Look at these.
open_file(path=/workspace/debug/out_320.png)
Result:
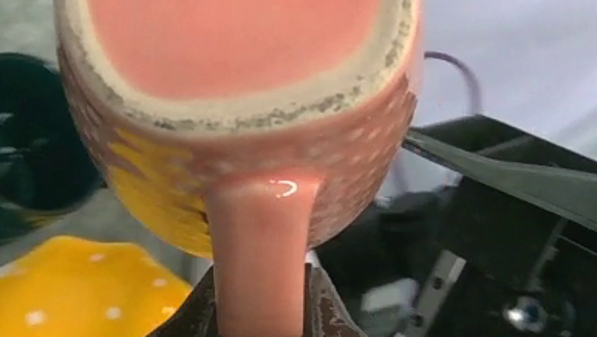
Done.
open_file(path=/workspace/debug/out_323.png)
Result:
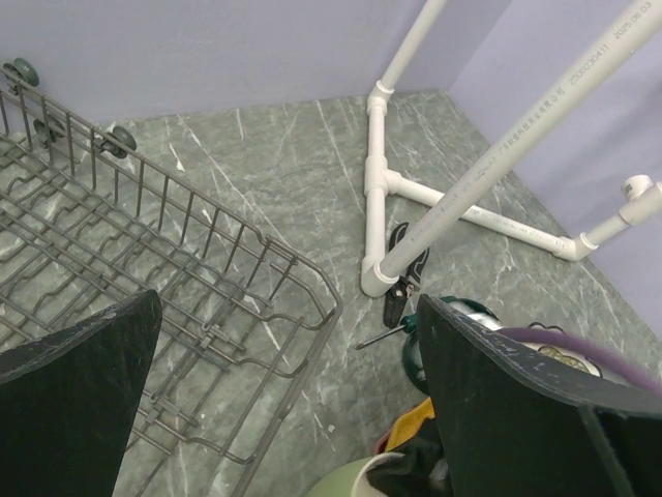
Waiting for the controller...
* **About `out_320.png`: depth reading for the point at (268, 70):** 0.078 m
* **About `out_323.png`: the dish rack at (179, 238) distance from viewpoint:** 0.495 m
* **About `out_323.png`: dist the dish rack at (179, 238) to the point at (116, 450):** 0.404 m
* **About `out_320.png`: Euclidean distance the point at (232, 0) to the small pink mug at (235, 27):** 0.003 m
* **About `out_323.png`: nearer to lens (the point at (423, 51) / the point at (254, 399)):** The point at (254, 399)
